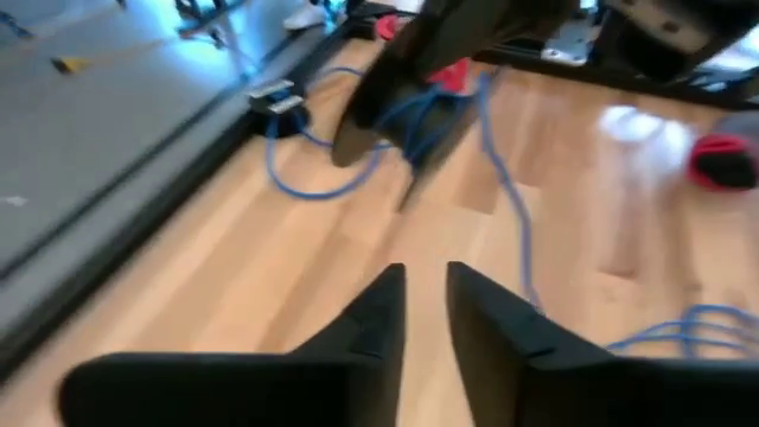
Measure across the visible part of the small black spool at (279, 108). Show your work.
Real size: about 5.7 cm
Edge pixels: (252, 112), (304, 106)
Size in pixels = sqrt((304 - 252)^2 + (112 - 106)^2) = 52 px
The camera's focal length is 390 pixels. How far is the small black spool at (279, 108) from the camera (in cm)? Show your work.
Distance from the camera = focal length * real size / size in pixels = 390 * 5.7 / 52 = 42.8 cm
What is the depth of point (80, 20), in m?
2.750
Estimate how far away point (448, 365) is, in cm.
26.8
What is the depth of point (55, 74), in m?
2.265
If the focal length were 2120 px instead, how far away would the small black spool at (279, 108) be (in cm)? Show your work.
Distance from the camera = focal length * real size / size in pixels = 2120 * 5.7 / 52 = 232.4 cm
